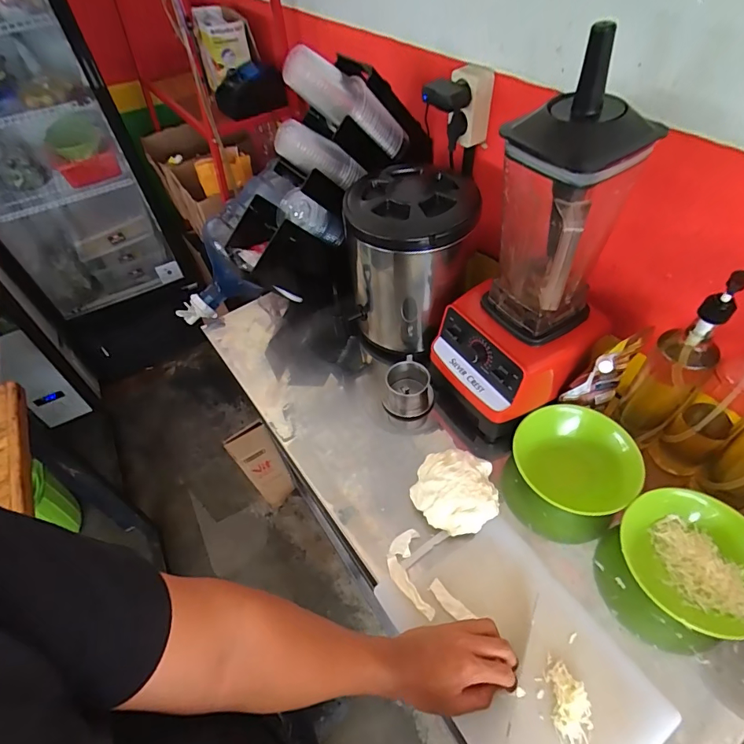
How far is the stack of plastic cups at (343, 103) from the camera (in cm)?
74.7
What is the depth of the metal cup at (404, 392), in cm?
76.9
